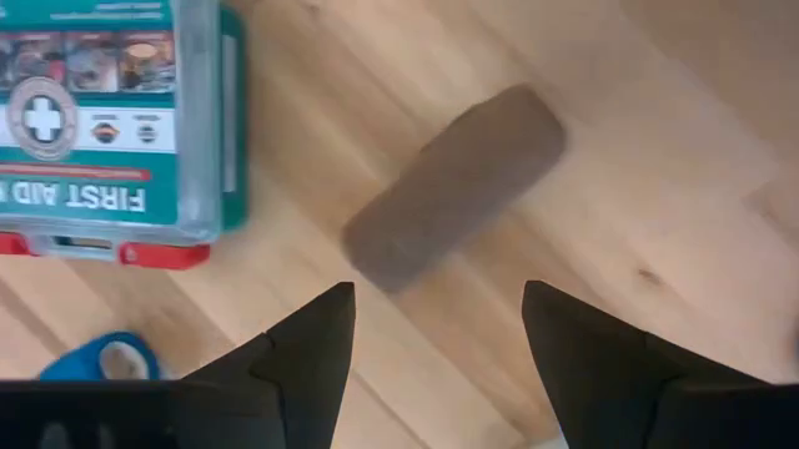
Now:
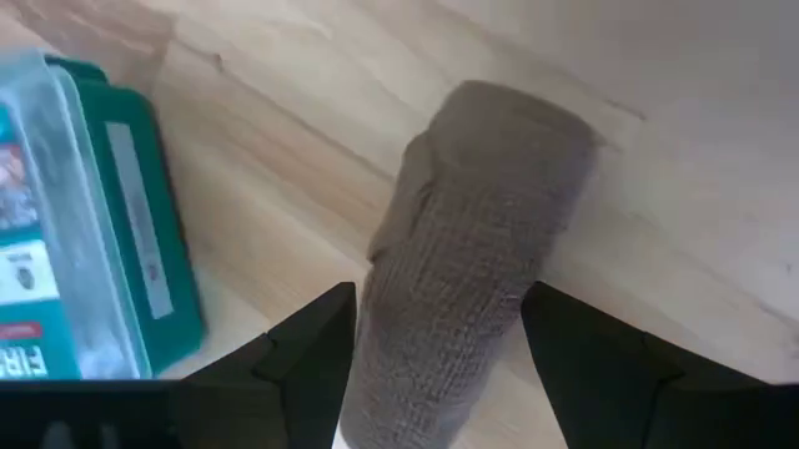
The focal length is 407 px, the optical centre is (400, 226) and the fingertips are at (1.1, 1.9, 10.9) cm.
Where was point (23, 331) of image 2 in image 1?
[131, 175]
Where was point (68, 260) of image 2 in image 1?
[187, 127]
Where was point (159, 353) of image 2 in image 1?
[225, 217]
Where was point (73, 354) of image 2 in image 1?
[176, 198]
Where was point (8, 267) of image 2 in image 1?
[132, 124]
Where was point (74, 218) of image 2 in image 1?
[195, 98]
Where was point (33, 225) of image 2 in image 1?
[165, 95]
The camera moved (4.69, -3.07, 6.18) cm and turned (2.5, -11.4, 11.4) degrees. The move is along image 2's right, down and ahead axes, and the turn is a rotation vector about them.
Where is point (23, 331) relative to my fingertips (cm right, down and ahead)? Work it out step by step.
In image 1: (131, 175)
Lens distortion: small
With the camera's turn undone = (131, 175) rotated by (-2.5, 11.4, -11.4) degrees = (233, 238)
Disparity in x = 233 - 23 = 210 px
Pixels from centre = 233 - 400 = -167 px
Depth = (focal length × move right - pixels from centre × move ahead) / disparity = (407 × 4.69 - (-167) × 6.18) / 210 = (1908.83 - (-1032.06)) / 210 = 2940.89 / 210 = 14.0 cm
Right of the camera ≈ -13.2 cm
Down from the camera ≈ 3.7 cm
Offset = (right, down, depth) - fingertips = (-13.2, 3.7, 14.0) - (1.1, 1.9, 10.9) = (-14.3, 1.8, 3.1) cm
Between the fingers? no
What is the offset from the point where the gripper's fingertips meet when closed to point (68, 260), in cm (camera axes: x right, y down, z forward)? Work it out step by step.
In image 1: (187, 127)
Lens distortion: small
With the camera's turn undone = (187, 127) rotated by (-2.5, 11.4, -11.4) degrees = (270, 185)
Disparity in x = 270 - 68 = 202 px
Pixels from centre = 270 - 400 = -130 px
Depth = (focal length × move right - pixels from centre × move ahead) / disparity = (407 × 4.69 - (-130) × 6.18) / 202 = (1908.83 - (-803.4)) / 202 = 2712.23 / 202 = 13.4 cm
Right of the camera ≈ -11.1 cm
Down from the camera ≈ 1.1 cm
Offset = (right, down, depth) - fingertips = (-11.1, 1.1, 13.4) - (1.1, 1.9, 10.9) = (-12.2, -0.8, 2.5) cm
Between the fingers? no
